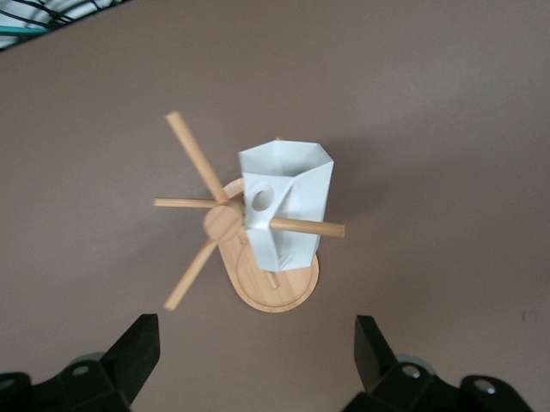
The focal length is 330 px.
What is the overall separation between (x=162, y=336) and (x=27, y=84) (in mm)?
436

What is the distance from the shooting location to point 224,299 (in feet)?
1.744

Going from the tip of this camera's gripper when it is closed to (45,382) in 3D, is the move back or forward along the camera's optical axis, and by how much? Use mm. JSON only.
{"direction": "back", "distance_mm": 57}

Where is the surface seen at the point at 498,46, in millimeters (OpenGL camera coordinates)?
(338, 251, -507)

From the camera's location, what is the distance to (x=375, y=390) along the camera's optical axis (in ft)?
0.299

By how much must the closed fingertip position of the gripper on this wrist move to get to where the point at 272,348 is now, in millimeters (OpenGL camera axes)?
(2, -163, -377)

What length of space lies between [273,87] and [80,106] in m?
0.292

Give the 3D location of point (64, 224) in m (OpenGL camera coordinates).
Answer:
(-0.329, -0.023, -0.511)

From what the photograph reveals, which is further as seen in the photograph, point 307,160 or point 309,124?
point 309,124

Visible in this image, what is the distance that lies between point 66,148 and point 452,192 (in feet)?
1.975

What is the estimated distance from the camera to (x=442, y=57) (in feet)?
1.660

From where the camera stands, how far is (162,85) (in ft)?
1.631

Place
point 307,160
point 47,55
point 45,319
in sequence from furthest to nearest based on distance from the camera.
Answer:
point 45,319 > point 47,55 > point 307,160

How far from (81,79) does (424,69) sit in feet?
1.700

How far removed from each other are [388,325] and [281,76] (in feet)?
1.414

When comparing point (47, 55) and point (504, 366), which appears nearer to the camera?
point (47, 55)

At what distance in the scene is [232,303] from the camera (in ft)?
1.746

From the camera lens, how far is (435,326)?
546 mm

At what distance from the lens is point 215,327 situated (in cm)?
53.5

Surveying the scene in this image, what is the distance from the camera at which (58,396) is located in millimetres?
97

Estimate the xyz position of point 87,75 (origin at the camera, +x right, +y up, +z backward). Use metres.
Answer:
(-0.284, 0.200, -0.492)

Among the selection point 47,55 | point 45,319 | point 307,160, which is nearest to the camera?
point 307,160

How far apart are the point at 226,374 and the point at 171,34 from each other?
0.538 metres

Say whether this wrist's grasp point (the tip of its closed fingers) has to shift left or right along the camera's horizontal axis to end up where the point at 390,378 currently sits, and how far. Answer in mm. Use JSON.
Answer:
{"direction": "right", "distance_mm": 45}

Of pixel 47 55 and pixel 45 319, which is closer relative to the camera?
pixel 47 55

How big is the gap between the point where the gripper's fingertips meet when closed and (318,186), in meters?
0.143

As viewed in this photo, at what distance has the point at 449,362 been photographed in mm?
553
